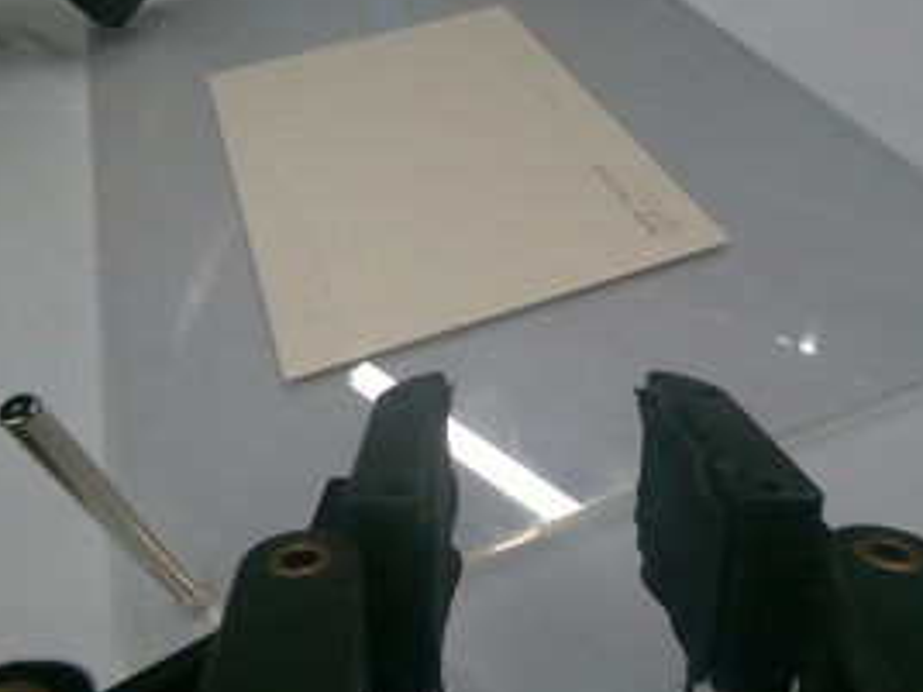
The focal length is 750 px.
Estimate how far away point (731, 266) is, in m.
0.215
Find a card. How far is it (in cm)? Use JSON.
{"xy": [442, 180], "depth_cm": 24.9}
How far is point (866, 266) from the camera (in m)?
0.211
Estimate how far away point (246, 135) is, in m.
0.276
